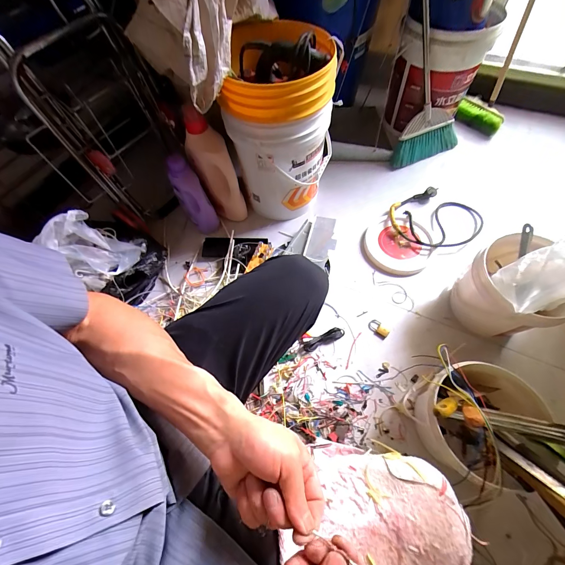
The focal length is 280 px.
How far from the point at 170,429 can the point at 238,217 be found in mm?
807

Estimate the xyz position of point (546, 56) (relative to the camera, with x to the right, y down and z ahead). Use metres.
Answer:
(1.018, -0.871, 1.094)

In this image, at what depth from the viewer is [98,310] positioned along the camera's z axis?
337 millimetres

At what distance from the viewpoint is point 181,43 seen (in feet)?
1.723

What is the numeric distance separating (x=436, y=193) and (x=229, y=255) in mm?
755

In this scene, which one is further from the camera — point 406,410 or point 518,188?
point 518,188

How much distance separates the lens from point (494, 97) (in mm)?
1169

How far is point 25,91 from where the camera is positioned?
2.126 ft

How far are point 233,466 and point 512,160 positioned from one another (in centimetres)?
165.5

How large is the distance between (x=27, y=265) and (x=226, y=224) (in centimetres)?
81.6

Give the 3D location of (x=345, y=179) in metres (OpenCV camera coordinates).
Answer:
(0.246, -0.398, 1.097)

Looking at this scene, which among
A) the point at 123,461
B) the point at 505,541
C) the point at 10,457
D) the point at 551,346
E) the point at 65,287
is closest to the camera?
the point at 10,457

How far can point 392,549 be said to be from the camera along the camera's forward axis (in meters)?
0.301

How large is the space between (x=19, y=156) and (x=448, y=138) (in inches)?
54.54

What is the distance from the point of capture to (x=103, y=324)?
1.078 ft

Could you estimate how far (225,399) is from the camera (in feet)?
1.014

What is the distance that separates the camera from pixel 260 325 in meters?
0.450

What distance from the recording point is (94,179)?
2.710ft

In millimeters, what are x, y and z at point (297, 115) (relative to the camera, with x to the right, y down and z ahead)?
(36, -398, 675)

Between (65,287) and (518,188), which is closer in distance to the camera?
(65,287)

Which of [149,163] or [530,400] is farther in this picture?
[149,163]

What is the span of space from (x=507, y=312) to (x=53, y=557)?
786 mm

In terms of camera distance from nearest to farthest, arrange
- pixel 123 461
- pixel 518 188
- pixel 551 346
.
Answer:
pixel 123 461 → pixel 551 346 → pixel 518 188
